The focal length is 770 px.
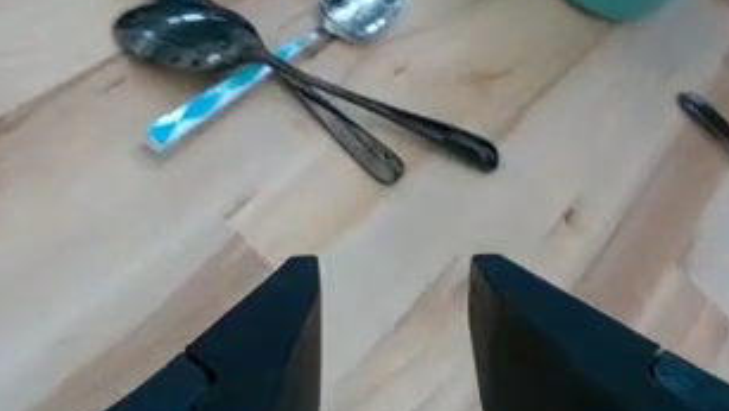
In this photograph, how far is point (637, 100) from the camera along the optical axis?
1.587 feet

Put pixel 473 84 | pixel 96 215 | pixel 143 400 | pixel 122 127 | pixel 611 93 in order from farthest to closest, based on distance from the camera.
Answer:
pixel 611 93, pixel 473 84, pixel 122 127, pixel 96 215, pixel 143 400

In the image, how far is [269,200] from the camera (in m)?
0.343

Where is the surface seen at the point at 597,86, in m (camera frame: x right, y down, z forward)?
(0.142, -0.073, 0.474)

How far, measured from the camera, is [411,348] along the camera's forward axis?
0.337 meters

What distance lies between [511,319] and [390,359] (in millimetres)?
247

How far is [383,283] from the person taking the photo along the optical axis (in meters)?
0.346

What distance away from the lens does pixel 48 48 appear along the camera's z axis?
33.4 cm

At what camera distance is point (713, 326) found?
0.414m

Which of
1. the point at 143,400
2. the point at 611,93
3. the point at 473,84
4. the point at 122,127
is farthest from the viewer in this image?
the point at 611,93

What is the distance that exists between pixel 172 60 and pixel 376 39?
0.398ft

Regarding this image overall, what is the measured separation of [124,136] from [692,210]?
0.319 m

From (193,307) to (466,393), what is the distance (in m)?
0.122

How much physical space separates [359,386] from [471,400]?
5.1 cm

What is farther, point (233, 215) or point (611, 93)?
point (611, 93)

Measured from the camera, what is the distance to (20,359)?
270 millimetres

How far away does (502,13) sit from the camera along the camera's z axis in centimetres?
47.3

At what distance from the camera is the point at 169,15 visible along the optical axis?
35.6cm

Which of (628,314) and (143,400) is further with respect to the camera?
(628,314)

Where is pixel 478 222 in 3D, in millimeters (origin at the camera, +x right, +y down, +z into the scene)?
(56, 8, 385)

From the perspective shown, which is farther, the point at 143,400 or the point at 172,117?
the point at 172,117

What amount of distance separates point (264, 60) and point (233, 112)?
0.100ft

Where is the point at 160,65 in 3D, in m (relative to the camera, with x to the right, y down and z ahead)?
(-0.096, -0.065, 0.352)
